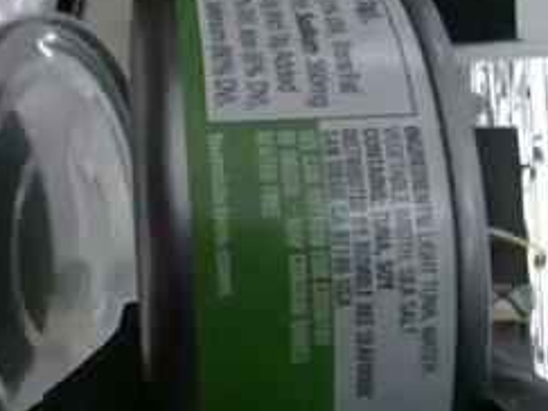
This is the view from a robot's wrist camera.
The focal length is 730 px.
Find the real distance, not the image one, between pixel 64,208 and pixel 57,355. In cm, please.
2.5 cm

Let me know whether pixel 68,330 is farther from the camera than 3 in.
yes

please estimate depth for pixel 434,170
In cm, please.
7.7 cm

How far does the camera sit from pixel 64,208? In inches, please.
4.9 in

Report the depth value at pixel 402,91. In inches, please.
3.2 in

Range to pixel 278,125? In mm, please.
76 mm

